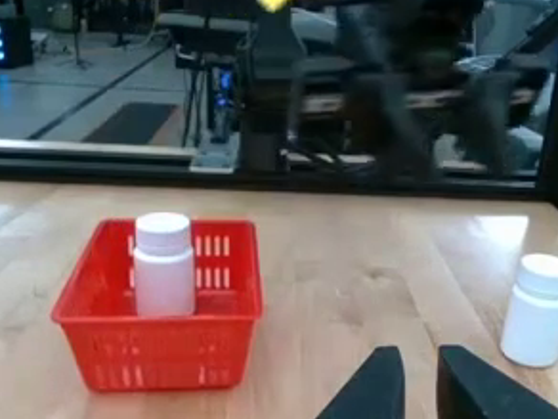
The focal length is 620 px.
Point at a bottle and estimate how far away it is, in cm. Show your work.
Position in the image: (536, 320)
Endpoints: (527, 364), (549, 255)
Size in pixels = √((549 − 527)² + (364 − 255)²) = 111 px
Physical size ≈ 7.7 cm
Distance = focal length × physical size / size in pixels = 620 × 7.7 / 111 = 43.0 cm
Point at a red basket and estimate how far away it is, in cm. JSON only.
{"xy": [142, 354], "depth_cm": 35.3}
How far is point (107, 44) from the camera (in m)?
4.694
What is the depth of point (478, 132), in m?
0.409
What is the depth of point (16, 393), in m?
0.359
